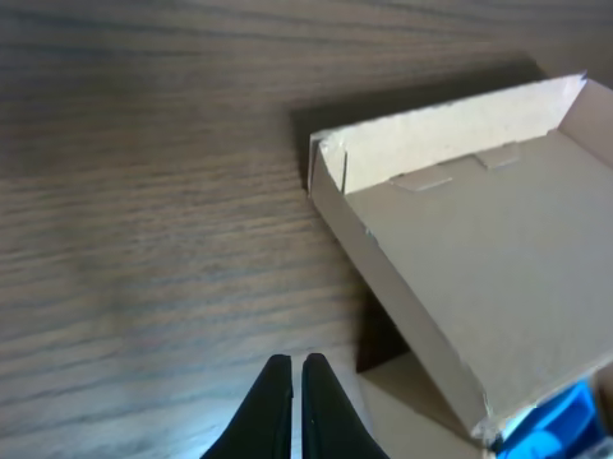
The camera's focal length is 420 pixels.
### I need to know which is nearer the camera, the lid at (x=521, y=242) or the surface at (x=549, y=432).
lid at (x=521, y=242)

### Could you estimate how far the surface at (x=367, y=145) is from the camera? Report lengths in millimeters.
217

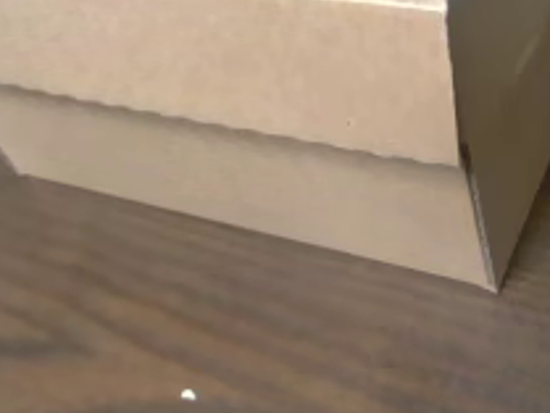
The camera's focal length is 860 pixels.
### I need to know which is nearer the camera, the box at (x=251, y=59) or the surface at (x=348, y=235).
box at (x=251, y=59)

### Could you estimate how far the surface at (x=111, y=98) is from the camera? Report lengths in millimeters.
229

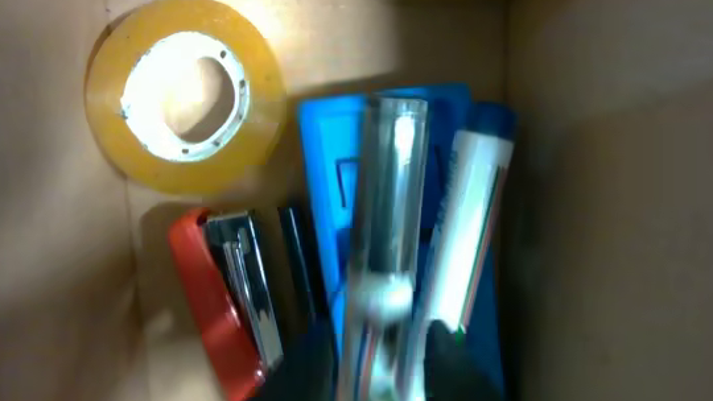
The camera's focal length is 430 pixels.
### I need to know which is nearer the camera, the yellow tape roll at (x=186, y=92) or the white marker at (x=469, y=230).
white marker

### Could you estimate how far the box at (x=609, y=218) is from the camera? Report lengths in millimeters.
94

